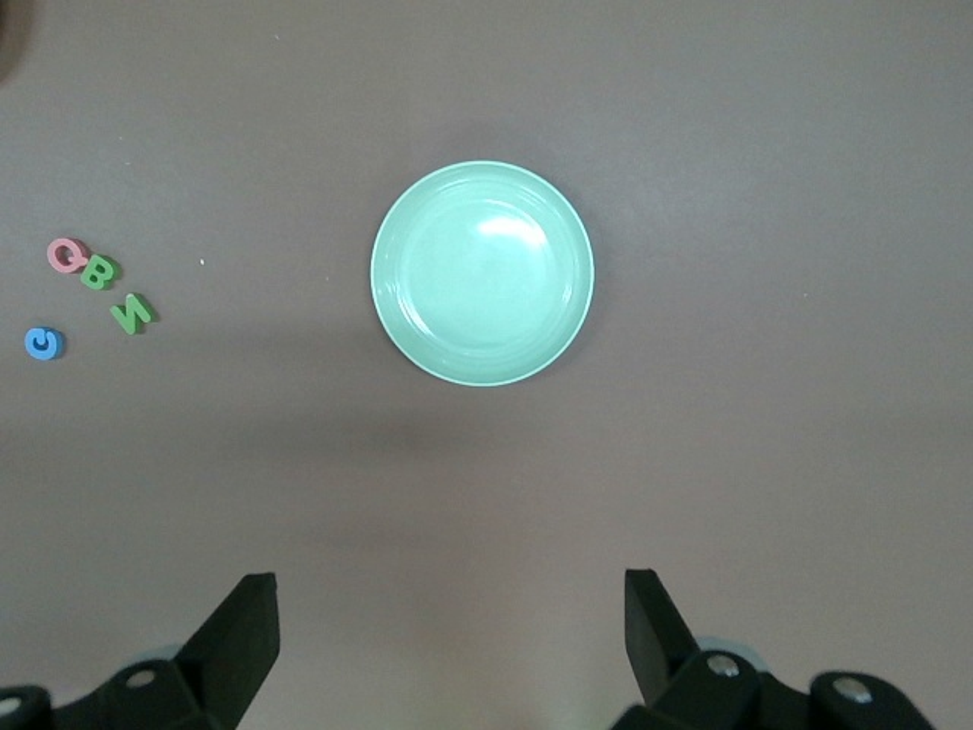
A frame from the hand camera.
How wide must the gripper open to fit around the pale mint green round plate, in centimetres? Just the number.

20

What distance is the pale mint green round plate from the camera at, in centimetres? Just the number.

54

